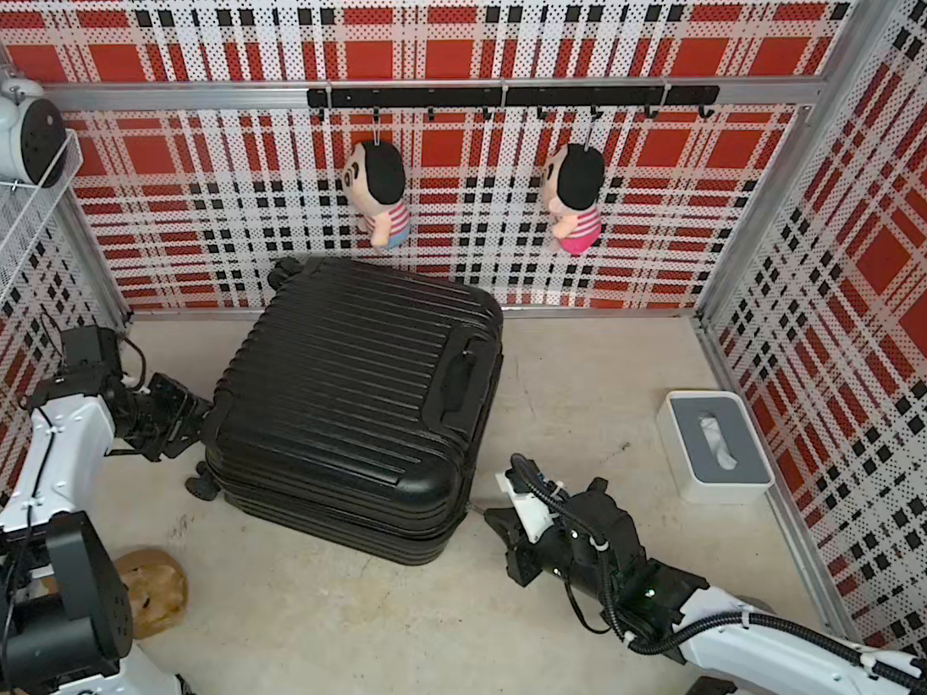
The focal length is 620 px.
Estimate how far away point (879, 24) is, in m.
0.833
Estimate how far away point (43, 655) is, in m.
0.458
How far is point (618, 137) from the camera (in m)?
1.000
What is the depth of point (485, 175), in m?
1.058
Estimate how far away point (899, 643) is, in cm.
82.1
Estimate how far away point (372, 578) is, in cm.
90.0
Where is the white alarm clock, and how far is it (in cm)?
(24, 132), 79.5 cm
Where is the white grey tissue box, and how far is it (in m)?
(714, 453), 0.970 m
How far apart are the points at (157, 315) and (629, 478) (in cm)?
95.5
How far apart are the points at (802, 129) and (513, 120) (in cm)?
43.8
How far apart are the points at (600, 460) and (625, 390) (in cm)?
16.5
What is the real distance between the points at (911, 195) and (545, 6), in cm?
53.3
